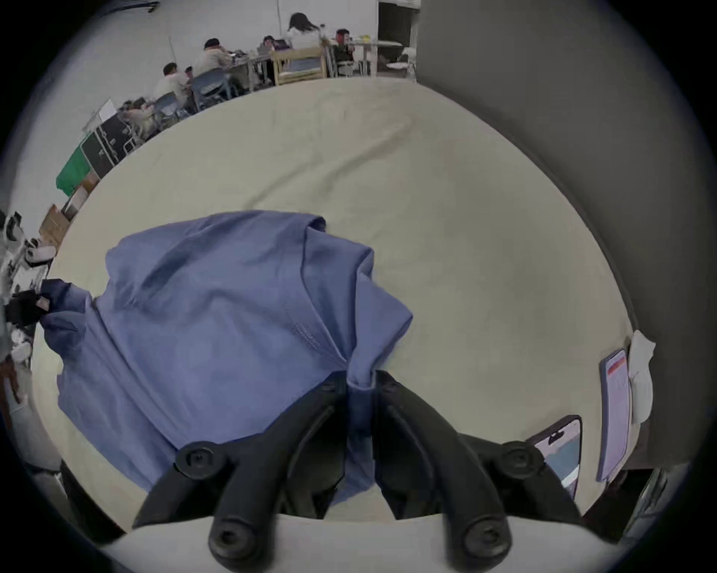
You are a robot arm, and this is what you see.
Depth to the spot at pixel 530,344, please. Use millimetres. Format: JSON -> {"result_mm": 143}
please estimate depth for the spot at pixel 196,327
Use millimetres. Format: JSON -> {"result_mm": 123}
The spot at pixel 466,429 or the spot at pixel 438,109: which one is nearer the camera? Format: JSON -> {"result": "spot at pixel 466,429"}
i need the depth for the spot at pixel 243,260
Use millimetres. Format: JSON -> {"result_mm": 143}
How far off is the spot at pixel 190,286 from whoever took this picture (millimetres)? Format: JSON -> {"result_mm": 135}
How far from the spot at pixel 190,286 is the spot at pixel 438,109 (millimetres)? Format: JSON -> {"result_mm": 633}
